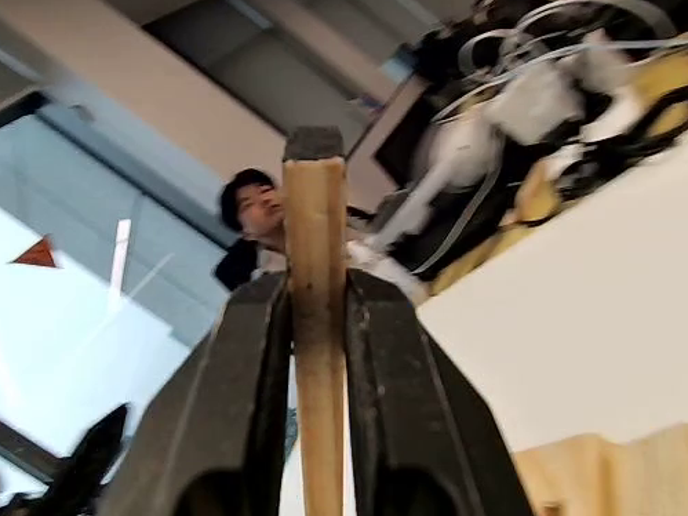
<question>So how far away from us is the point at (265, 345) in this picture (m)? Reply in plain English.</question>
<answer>Roughly 0.068 meters.</answer>
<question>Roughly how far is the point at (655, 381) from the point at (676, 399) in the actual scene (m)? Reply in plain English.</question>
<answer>Somewhere around 0.016 meters.</answer>
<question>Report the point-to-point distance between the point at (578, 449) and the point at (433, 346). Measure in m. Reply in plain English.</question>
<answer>The distance is about 0.205 meters.</answer>
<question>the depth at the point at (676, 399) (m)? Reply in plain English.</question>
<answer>Looks like 0.226 meters.</answer>
